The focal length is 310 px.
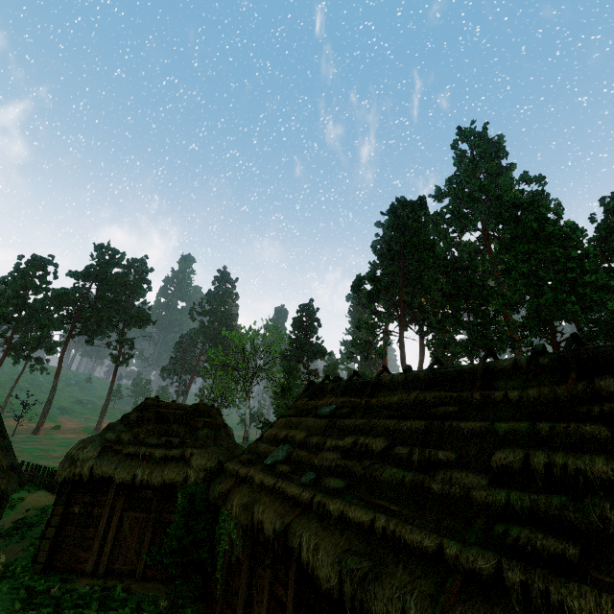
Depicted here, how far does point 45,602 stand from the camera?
9.64 m

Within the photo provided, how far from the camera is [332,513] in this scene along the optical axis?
6.67 m

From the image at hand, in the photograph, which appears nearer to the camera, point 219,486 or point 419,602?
point 419,602

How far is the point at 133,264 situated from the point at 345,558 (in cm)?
7467

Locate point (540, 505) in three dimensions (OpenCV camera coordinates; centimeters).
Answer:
(336, 285, 441)

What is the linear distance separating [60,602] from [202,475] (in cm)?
511

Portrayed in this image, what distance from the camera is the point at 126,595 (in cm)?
1005

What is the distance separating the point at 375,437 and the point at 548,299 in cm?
2789

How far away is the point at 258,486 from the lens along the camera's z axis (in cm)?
973

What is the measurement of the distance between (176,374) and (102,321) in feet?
79.3

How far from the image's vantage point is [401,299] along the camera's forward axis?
3997 centimetres

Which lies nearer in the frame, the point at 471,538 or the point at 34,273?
the point at 471,538

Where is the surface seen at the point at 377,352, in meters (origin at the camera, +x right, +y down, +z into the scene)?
(8.96, 5.79, 39.03)

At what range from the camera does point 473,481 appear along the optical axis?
5.45 m

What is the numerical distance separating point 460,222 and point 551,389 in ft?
163

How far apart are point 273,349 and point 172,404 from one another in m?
45.5

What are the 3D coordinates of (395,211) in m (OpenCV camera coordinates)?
(13.15, -14.15, 45.50)

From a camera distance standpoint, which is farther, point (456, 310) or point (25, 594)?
point (456, 310)

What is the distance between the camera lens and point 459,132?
58906mm

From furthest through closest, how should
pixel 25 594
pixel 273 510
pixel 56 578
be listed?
pixel 56 578, pixel 25 594, pixel 273 510

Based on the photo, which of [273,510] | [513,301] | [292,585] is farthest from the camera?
[513,301]

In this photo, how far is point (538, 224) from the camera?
30109 mm

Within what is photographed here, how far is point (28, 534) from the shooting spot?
14.8 metres
